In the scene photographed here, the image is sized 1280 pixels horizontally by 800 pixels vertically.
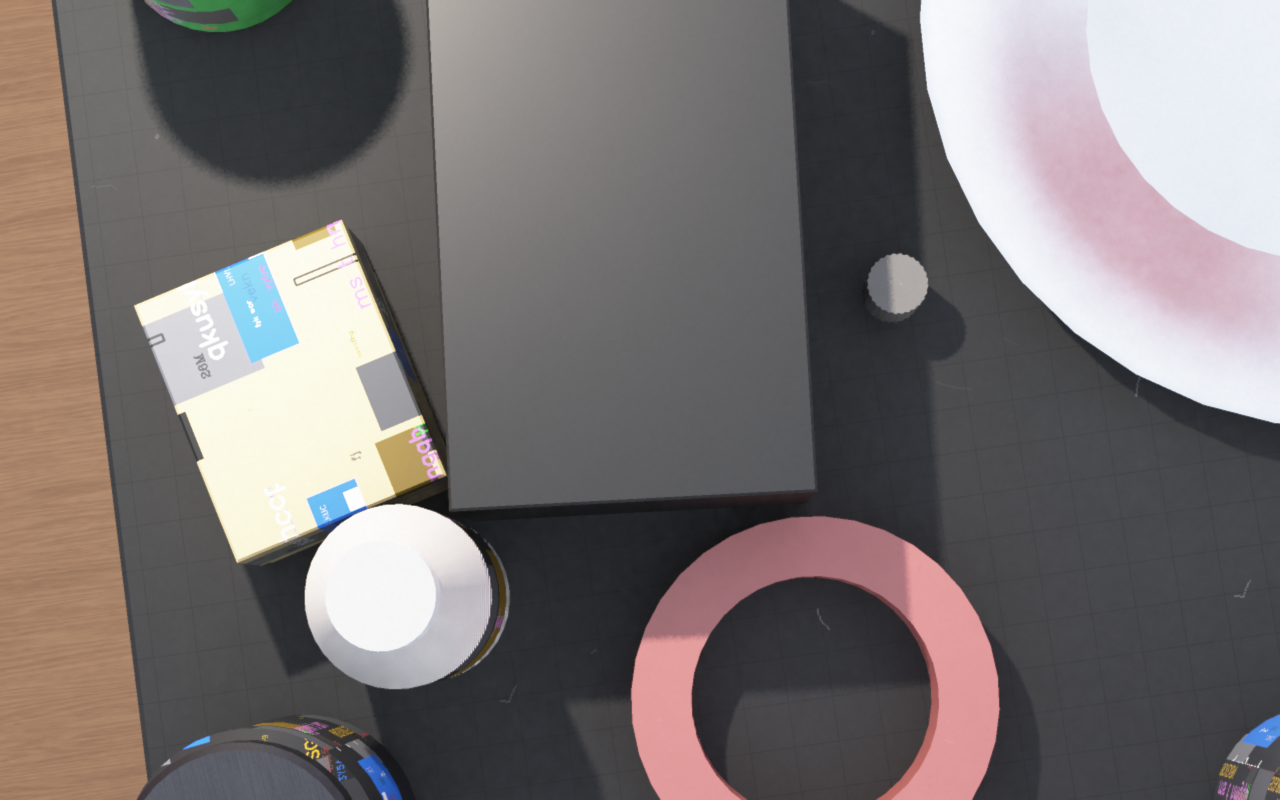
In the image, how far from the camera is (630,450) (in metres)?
0.703

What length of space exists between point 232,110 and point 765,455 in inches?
8.68

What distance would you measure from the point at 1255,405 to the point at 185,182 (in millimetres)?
347

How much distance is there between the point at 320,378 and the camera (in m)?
0.735

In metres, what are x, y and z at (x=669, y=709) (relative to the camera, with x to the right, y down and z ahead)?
(0.009, 0.095, 0.749)

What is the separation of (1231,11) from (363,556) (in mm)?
337

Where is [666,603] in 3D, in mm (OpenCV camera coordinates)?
(8, 63, 751)

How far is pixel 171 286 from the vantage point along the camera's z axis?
0.788m

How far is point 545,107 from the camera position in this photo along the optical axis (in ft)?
2.338

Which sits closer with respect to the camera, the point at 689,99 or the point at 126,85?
the point at 689,99

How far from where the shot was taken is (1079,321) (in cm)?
75.8

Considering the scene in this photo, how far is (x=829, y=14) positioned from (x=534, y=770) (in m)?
0.261

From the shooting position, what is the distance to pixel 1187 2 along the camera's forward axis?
785 mm

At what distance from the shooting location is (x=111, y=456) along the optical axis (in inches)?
30.85

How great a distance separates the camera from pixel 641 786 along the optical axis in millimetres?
771

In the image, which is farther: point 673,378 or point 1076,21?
point 1076,21

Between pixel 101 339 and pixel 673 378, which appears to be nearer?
pixel 673 378

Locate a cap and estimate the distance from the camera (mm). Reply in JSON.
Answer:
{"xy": [895, 288], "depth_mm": 759}
